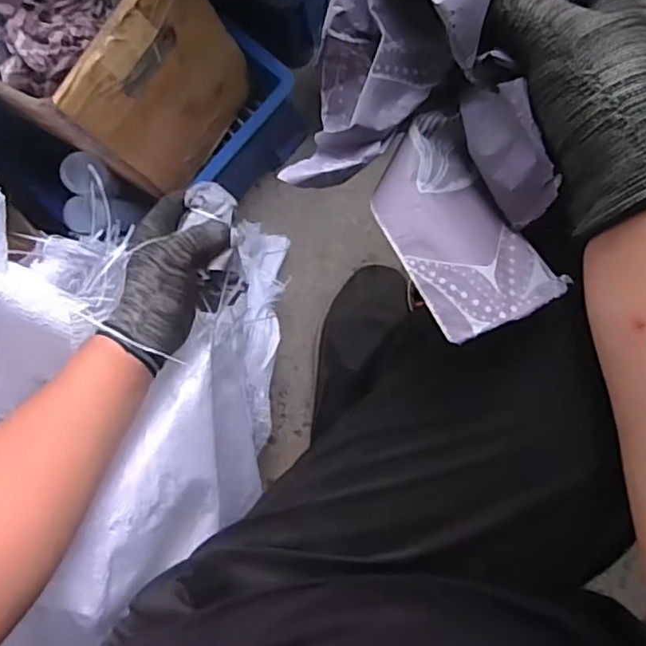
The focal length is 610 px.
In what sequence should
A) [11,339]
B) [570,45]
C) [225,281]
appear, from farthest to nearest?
[225,281]
[11,339]
[570,45]

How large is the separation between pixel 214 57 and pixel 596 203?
500 millimetres

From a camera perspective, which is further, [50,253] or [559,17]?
[50,253]

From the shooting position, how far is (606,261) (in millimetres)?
278

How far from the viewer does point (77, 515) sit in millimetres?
454

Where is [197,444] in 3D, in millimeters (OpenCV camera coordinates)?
(-111, 107, 548)

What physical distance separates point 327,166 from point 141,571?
38.9 centimetres

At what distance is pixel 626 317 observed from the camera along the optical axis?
26.7cm

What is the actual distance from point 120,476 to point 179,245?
0.639 feet

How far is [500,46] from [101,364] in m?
0.360

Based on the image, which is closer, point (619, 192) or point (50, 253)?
point (619, 192)

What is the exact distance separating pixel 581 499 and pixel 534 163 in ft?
0.586

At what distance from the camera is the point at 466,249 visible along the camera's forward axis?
311 mm

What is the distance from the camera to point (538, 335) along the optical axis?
1.093 ft

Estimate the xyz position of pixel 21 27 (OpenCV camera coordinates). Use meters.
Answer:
(-0.278, -0.274, 0.564)

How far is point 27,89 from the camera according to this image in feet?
1.902

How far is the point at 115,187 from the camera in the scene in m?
0.697

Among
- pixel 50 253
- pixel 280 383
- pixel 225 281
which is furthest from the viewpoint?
pixel 280 383

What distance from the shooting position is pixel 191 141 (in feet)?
2.241

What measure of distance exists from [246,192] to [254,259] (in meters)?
0.114

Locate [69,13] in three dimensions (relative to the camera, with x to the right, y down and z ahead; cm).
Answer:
(-23.9, -29.3, 57.4)

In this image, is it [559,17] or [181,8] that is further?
[181,8]

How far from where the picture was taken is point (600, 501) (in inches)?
12.88
